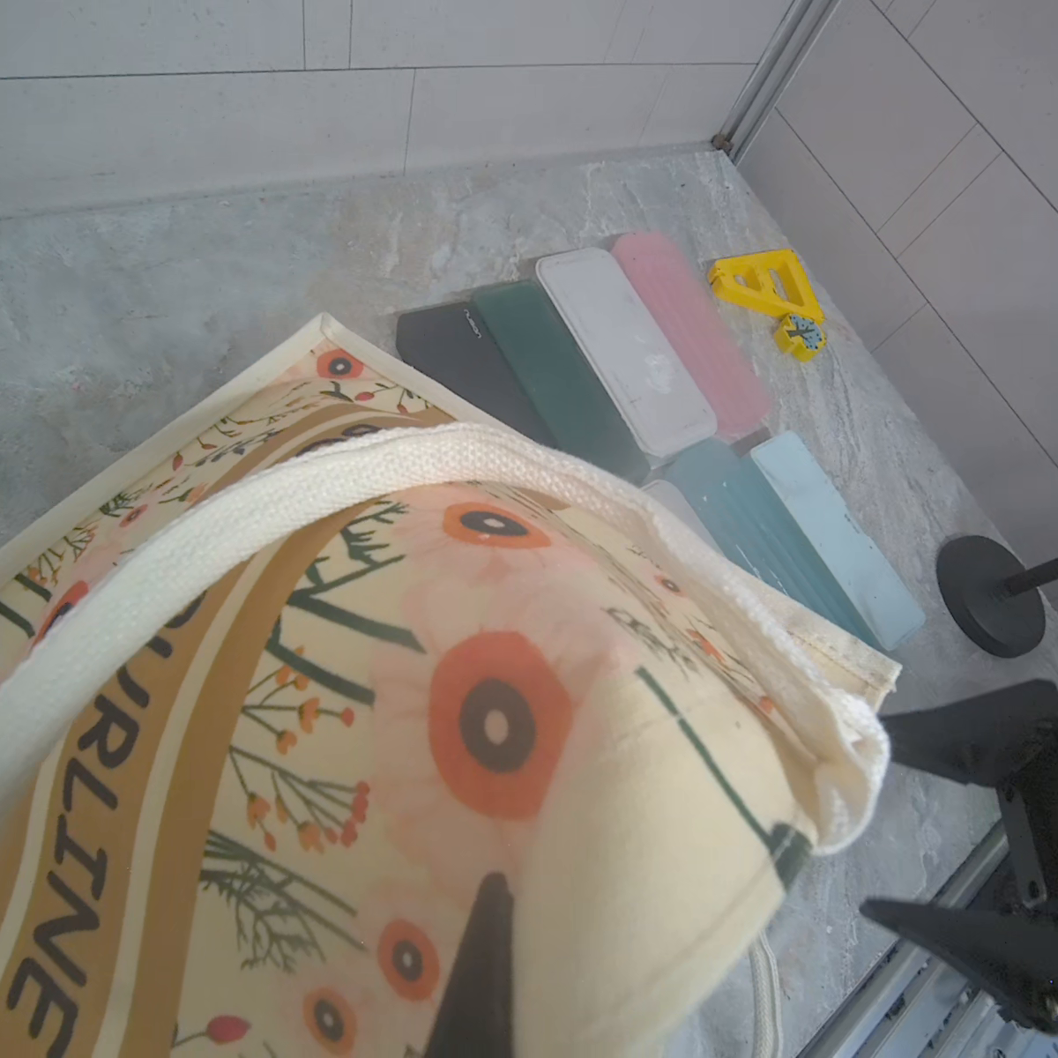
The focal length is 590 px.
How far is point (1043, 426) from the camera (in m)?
0.643
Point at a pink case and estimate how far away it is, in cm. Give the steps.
Position in the image: (675, 295)
Opposite edges: (638, 232), (752, 430)
Apparent size = √((752 − 638)² + (430 − 232)²) = 228 px
True size ≈ 22.0 cm
Distance = focal length × true size ÷ apparent size = 590 × 22.0 ÷ 228 = 56.9 cm
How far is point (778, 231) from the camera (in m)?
0.703
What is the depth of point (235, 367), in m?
0.419
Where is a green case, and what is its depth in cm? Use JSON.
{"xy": [534, 339], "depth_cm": 48.1}
